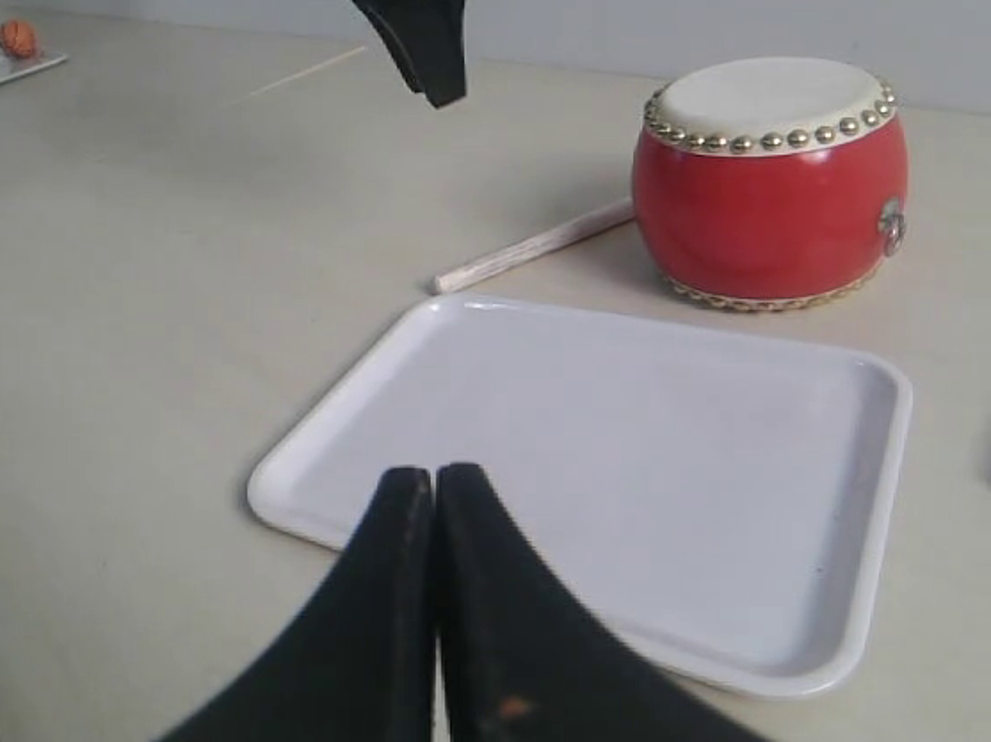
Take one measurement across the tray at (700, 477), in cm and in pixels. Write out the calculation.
Real span: about 26.5 cm
Opposite edges: (298, 425), (885, 539)
Span in the image = sqrt((885 - 298)^2 + (539 - 425)^2) = 598 px
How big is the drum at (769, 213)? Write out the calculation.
Real span: about 14.3 cm
Opposite edges: (769, 57), (769, 308)
Span in the image = 308 - 57 = 251 px
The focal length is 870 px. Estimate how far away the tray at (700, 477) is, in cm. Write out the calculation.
Distance = focal length * real span / span in the image = 870 * 26.5 / 598 = 38.6 cm
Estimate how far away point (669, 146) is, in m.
0.460
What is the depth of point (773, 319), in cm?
47.1
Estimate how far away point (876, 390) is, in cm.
40.3
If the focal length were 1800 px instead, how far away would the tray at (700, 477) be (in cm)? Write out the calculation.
Distance = focal length * real span / span in the image = 1800 * 26.5 / 598 = 79.8 cm
